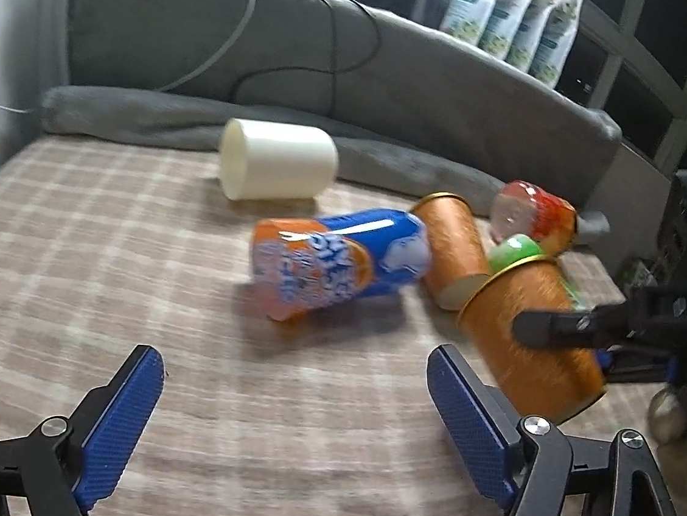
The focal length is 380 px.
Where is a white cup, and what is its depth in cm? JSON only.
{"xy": [264, 159], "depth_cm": 30.6}
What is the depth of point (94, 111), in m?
0.357
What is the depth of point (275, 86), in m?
0.411
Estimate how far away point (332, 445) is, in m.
0.186
